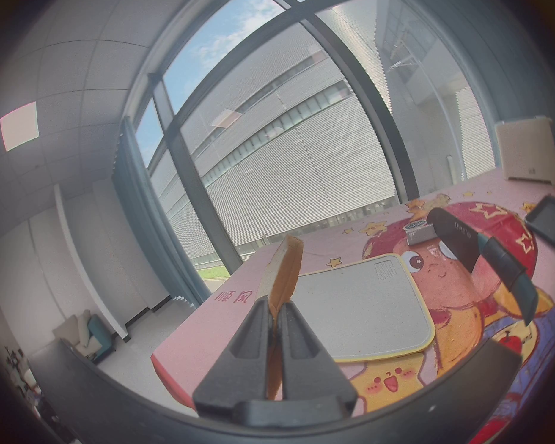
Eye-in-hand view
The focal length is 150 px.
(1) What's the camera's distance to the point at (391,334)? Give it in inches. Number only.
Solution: 4.7
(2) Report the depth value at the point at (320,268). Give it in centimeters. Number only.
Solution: 30.1
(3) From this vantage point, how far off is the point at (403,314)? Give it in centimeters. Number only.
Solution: 13.1
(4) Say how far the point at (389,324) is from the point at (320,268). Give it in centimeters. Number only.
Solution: 17.5
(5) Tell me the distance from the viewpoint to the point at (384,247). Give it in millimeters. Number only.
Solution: 256
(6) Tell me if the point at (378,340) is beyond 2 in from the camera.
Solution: Yes
